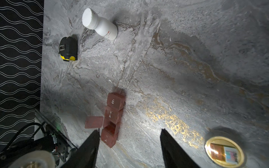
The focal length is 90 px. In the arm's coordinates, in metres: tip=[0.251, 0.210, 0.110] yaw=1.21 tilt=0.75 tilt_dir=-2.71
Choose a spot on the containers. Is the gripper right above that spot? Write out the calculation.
Containers: at (113, 114)
Where the gripper would land: (158, 111)
Offset right in the picture ≈ -0.091 m
Offset up in the picture ≈ -0.015 m
Picture right, in the arm's axes = (cos(yaw), sin(yaw)) = (cos(1.21), sin(1.21)) = (0.353, 0.936)
Picture up, in the arm's axes = (-sin(yaw), cos(yaw)) = (-0.936, 0.353)
Move = offset right × picture right + offset up × picture up = -0.091 × (0.353, 0.936) + (-0.015) × (-0.936, 0.353) = (-0.018, -0.090) m
New position = tip + move = (0.251, 0.210) + (-0.018, -0.090) = (0.233, 0.120) m
Distance to move = √((-0.018)² + (-0.090)²) = 0.092 m
Lined up (within 0.02 m)? 0.092 ≥ 0.02, so no
